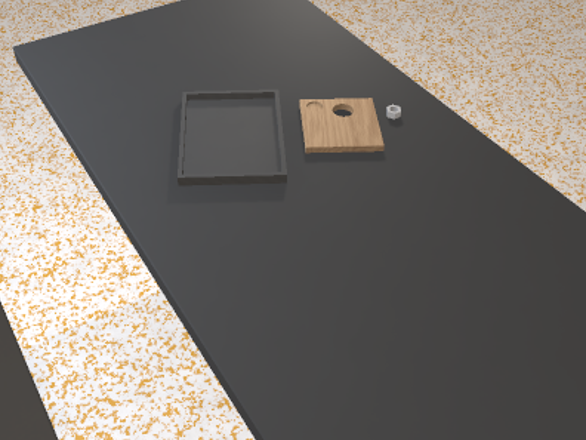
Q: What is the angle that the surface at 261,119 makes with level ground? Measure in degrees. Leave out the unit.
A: 0
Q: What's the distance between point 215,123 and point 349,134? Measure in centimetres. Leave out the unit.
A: 19.2
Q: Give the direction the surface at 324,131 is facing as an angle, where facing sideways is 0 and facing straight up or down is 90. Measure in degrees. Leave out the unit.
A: 90
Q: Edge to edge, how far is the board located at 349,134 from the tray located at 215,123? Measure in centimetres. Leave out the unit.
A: 3.0
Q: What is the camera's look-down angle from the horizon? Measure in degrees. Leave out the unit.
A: 45
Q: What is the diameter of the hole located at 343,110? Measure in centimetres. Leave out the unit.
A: 3.1
